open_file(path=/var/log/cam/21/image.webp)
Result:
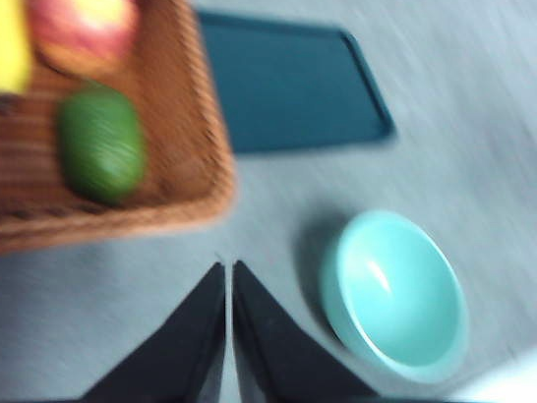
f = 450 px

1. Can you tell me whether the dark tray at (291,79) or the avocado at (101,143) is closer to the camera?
the avocado
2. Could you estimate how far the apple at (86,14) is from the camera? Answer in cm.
~29.6 cm
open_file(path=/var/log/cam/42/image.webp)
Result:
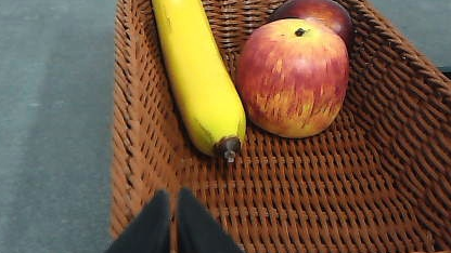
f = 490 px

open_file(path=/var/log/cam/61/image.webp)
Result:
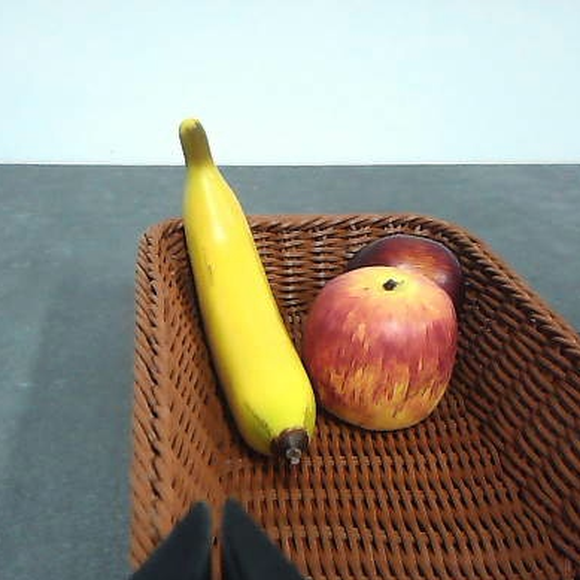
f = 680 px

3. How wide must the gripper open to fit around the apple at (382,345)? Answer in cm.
~6.7 cm
